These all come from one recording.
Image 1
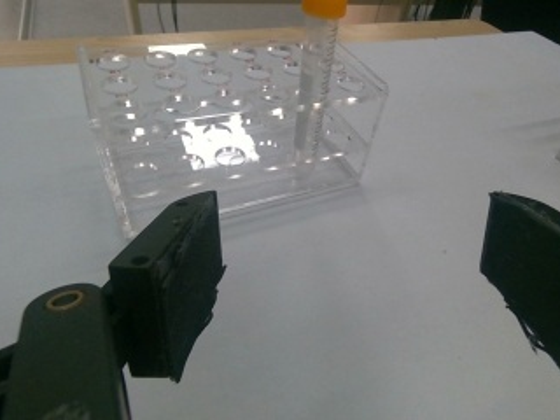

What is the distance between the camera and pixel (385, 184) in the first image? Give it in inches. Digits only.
10.5
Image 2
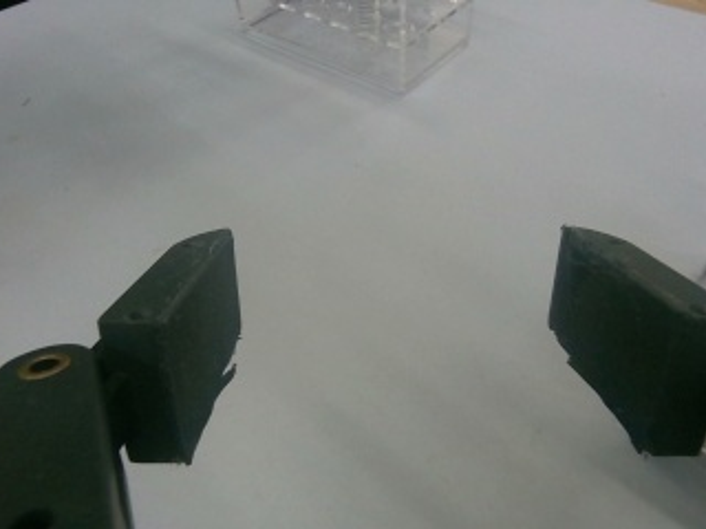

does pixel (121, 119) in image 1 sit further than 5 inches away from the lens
yes
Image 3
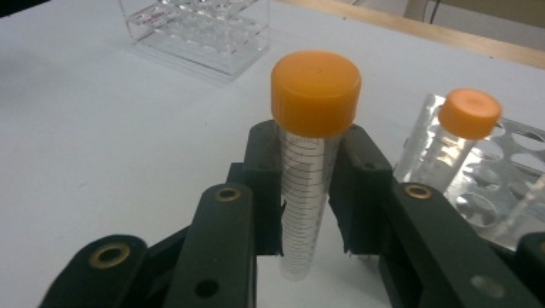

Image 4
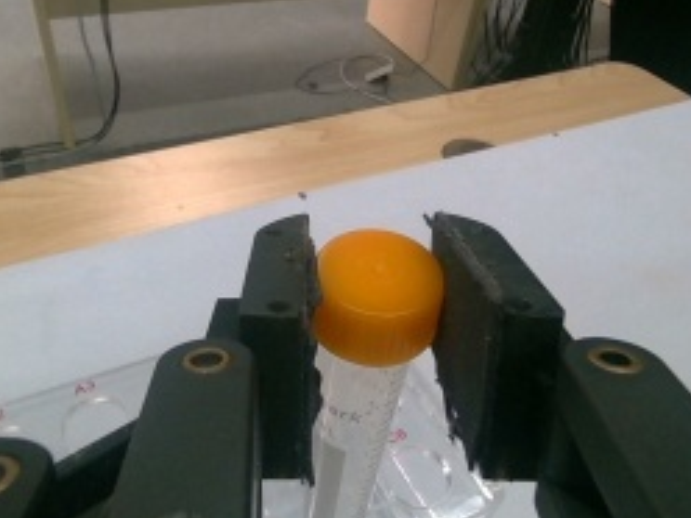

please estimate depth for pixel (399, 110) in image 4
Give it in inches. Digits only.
18.8
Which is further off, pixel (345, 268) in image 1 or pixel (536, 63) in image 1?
pixel (536, 63) in image 1
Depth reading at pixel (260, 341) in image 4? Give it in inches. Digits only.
3.0
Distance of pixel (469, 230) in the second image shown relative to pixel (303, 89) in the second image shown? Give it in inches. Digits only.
6.2
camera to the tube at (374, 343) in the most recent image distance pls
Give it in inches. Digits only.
3.3
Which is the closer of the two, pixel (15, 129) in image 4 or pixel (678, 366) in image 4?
pixel (678, 366) in image 4
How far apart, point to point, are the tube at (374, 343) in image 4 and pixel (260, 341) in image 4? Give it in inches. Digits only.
0.7
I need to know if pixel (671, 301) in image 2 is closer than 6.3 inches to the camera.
yes
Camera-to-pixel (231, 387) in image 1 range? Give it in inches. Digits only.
6.5
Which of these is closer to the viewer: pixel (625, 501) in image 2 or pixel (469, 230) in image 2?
pixel (625, 501) in image 2
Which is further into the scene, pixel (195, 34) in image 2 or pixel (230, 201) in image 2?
pixel (195, 34) in image 2
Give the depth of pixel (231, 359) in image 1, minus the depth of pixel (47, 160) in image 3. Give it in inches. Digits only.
-3.5
